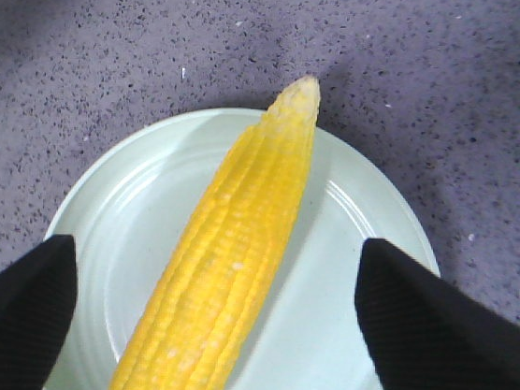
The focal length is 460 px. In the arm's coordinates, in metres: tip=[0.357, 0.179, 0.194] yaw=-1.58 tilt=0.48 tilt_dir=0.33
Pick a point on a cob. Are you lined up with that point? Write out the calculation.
Cob: at (205, 304)
Where the gripper would land: (245, 239)
Gap right in the image: about -0.016 m
Gap up in the image: about -0.027 m
Image right, in the arm's axes = (cos(yaw), sin(yaw)) = (cos(-1.58), sin(-1.58)) = (-0.009, -1.000)
Image up, in the arm's axes = (-sin(yaw), cos(yaw)) = (1.000, -0.009)
Move = gap right * image right + gap up * image up = -0.016 * (-0.009, -1.000) + (-0.027) * (1.000, -0.009) = (-0.027, 0.016) m
New position = tip + move = (0.357, 0.179) + (-0.027, 0.016) = (0.330, 0.195) m
Length of the move = sqrt((-0.027)^2 + 0.016^2) = 0.031 m
Lined up (within 0.02 m)? 0.031 >= 0.02, so no
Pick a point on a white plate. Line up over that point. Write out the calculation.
White plate: at (125, 211)
Where the gripper would land: (245, 239)
Gap right in the image: about -0.069 m
Gap up in the image: about 0.008 m
Image right, in the arm's axes = (cos(yaw), sin(yaw)) = (cos(-1.58), sin(-1.58)) = (-0.009, -1.000)
Image up, in the arm's axes = (-sin(yaw), cos(yaw)) = (1.000, -0.009)
Move = gap right * image right + gap up * image up = -0.069 * (-0.009, -1.000) + 0.008 * (1.000, -0.009) = (0.009, 0.069) m
New position = tip + move = (0.357, 0.179) + (0.009, 0.069) = (0.366, 0.248) m
Length of the move = sqrt(0.009^2 + 0.069^2) = 0.070 m
Already lined up (within 0.02 m)? 0.070 >= 0.02, so no
